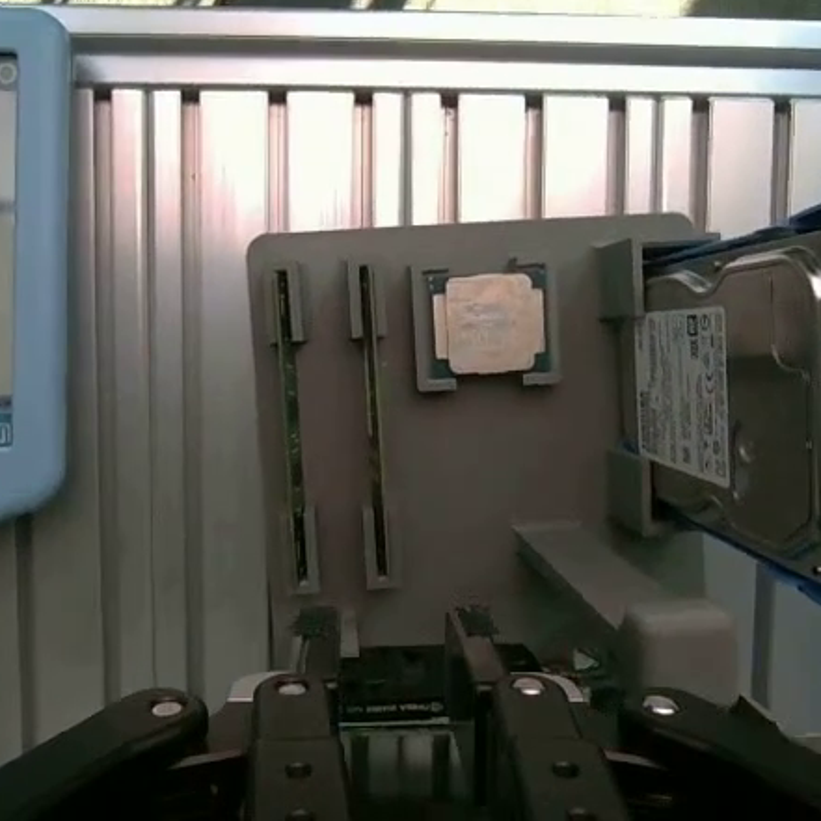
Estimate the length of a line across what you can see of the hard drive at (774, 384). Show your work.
Physical size ~ 10.3 cm
Endpoints: (769, 561), (779, 229)
Size in the image = sqrt((779 - 769)**2 + (561 - 229)**2) = 332 px
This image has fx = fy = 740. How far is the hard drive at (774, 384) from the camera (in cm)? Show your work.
Distance = focal length * physical size / size in the image = 740 * 10.3 / 332 = 23.0 cm
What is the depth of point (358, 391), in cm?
33.8
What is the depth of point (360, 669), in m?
0.297
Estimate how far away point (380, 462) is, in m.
0.319
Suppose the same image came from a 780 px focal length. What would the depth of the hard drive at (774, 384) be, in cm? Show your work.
Distance = focal length * physical size / size in the image = 780 * 10.3 / 332 = 24.2 cm
